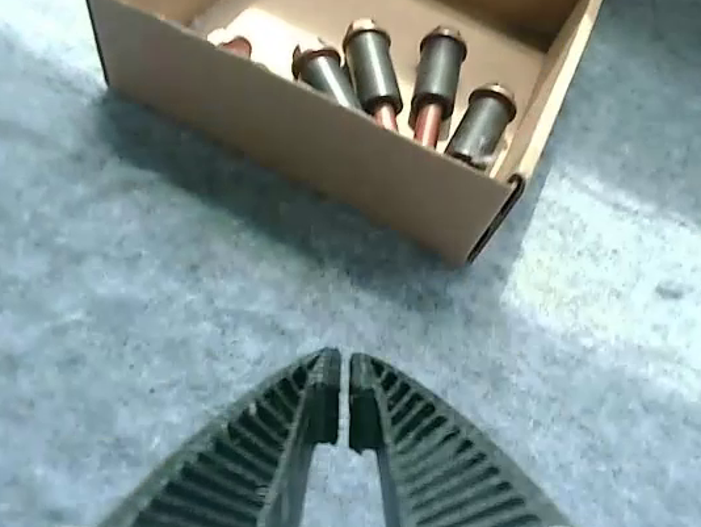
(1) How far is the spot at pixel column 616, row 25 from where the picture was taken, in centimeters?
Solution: 31.3
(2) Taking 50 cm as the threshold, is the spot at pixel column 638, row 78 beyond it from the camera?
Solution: no
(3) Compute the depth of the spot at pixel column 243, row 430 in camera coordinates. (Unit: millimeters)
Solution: 99
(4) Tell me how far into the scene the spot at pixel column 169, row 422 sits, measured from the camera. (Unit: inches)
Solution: 6.7
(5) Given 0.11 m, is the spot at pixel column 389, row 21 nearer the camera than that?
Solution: no
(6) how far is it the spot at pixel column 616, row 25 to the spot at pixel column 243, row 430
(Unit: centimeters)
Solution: 31.0
